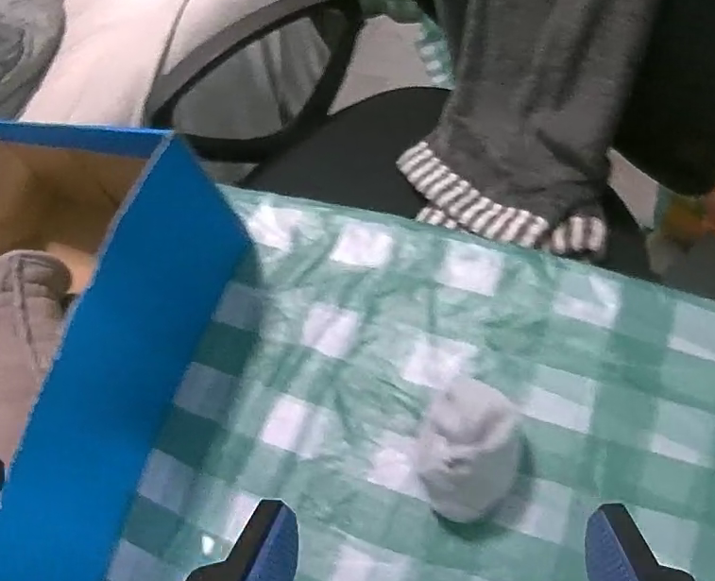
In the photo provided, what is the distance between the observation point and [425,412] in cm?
30.7

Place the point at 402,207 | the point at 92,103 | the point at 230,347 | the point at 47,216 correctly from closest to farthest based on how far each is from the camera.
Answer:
the point at 230,347 → the point at 47,216 → the point at 402,207 → the point at 92,103

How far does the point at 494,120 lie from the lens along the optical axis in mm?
620

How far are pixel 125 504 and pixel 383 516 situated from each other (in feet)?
0.528

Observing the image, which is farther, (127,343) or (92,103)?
(92,103)

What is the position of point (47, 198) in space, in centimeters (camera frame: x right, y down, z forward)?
(-27.2, -8.7, 45.6)

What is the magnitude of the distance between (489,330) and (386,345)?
59mm

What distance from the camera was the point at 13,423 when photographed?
32.0 cm

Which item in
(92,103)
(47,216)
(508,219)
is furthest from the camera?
(92,103)

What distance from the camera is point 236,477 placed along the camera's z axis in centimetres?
31.7

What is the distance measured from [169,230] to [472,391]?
18.3 centimetres

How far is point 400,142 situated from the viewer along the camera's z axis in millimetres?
698

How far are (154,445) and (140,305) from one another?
3.73 inches

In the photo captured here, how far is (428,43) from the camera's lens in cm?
147.1

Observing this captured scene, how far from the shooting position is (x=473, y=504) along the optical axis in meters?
0.255

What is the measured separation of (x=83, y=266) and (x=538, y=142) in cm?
45.4

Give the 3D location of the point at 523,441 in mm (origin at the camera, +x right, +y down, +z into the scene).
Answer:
(86, 78, 287)

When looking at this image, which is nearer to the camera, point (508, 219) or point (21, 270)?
point (21, 270)

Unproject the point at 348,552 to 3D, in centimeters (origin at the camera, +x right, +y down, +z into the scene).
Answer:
(-0.7, 13.5, 28.3)

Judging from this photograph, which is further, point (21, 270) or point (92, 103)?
point (92, 103)

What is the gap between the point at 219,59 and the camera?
2.049 ft

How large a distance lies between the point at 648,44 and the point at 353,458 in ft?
1.391

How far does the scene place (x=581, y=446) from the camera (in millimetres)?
278
